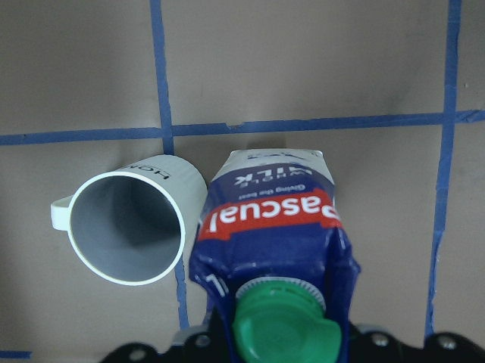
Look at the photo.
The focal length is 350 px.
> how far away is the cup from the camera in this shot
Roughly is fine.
13 inches
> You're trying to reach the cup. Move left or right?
Left
